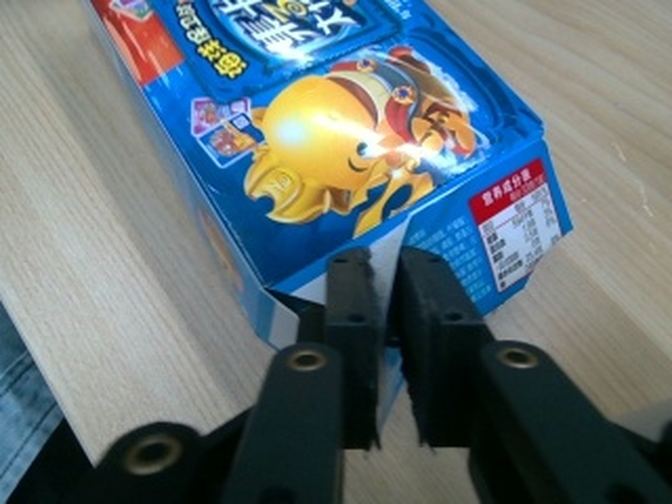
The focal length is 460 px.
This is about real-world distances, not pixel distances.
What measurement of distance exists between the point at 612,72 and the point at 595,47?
1.6 centimetres

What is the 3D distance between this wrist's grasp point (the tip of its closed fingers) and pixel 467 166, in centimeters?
3.9

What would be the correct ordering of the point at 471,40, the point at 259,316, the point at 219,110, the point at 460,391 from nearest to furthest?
1. the point at 460,391
2. the point at 259,316
3. the point at 219,110
4. the point at 471,40

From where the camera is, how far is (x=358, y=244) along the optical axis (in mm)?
95

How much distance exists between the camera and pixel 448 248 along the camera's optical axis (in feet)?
0.40

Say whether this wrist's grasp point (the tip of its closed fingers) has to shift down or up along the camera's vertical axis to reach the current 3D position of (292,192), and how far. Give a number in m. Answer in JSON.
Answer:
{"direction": "up", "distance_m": 0.021}

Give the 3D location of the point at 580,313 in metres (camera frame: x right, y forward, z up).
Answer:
(0.083, 0.153, -0.021)

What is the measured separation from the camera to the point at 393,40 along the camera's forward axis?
13.6 centimetres

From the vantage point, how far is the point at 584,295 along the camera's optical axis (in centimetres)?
15.6

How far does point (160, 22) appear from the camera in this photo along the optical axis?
132 mm

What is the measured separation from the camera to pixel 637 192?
0.577ft

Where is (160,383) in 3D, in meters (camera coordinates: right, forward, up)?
(-0.052, 0.135, -0.039)

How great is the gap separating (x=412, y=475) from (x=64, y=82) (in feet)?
0.62

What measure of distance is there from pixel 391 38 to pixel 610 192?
106 millimetres

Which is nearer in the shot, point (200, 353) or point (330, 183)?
point (330, 183)

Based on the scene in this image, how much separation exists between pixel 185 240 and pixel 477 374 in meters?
0.11

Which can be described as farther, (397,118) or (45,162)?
(45,162)

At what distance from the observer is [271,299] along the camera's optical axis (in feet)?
0.30

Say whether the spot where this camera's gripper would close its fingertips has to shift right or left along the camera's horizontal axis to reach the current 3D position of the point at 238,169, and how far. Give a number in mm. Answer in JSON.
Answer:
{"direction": "left", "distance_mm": 35}

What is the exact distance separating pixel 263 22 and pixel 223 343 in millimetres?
98

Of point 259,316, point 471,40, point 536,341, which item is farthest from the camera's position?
point 471,40

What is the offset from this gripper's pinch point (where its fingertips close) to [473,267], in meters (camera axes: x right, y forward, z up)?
(0.028, 0.016, 0.002)

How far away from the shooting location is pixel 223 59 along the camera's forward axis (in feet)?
0.42

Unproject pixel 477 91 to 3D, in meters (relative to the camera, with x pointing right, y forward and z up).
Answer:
(0.041, 0.130, 0.046)

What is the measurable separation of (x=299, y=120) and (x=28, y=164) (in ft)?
0.35

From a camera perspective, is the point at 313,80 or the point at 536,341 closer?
the point at 313,80

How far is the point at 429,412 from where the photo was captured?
75mm
